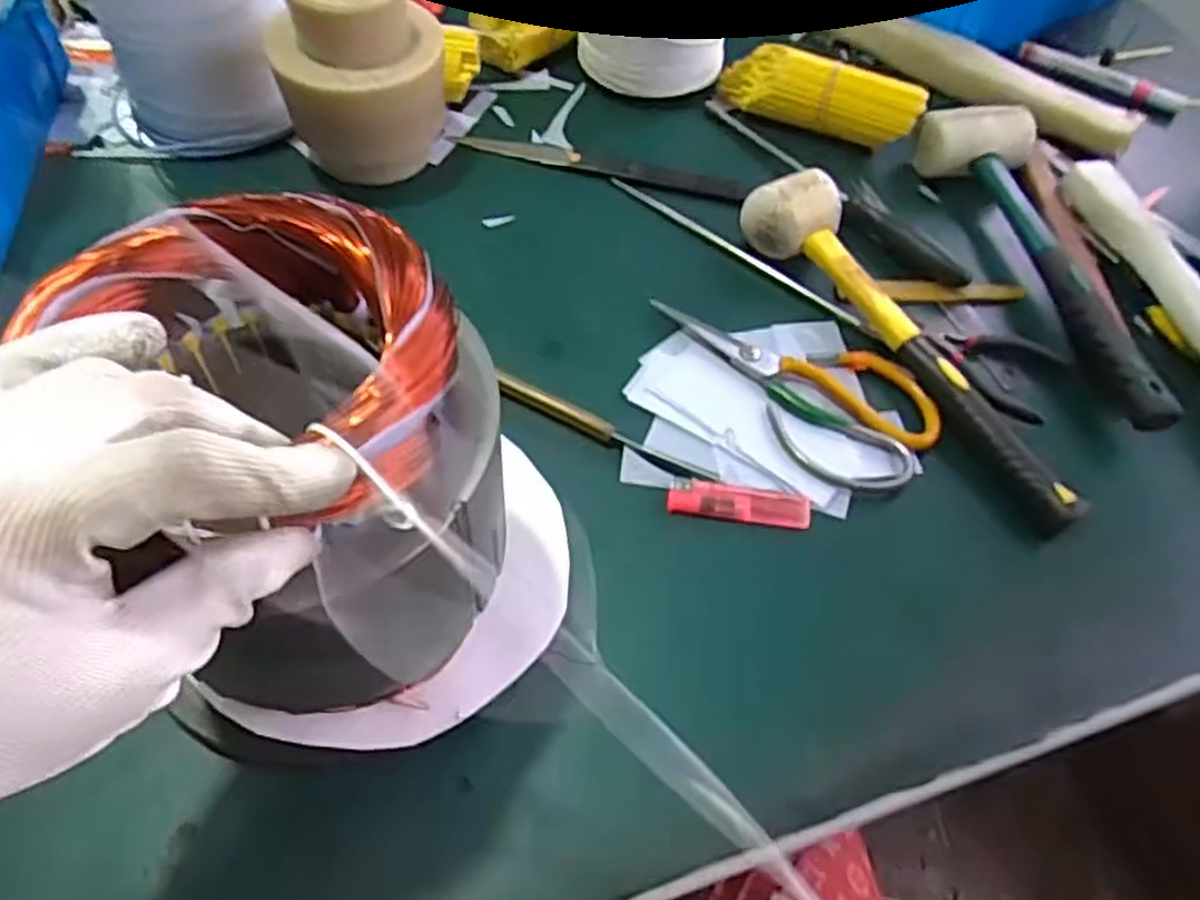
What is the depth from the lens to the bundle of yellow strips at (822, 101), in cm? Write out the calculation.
Edges: (724, 68), (916, 124)
Actual size across the line of sight ~ 15.4 cm
Size in pixels = sqrt((916 - 724)**2 + (124 - 68)**2) = 200 px
Focal length ~ 800 px
Distance = focal length * actual size / size in pixels = 800 * 15.4 / 200 = 61.6 cm
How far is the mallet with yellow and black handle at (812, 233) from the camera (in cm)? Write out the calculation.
Edges: (761, 184), (1086, 509)
Actual size across the line of sight ~ 28.0 cm
Size in pixels = sqrt((1086 - 761)**2 + (509 - 184)**2) = 460 px
Distance = focal length * actual size / size in pixels = 800 * 28.0 / 460 = 48.7 cm
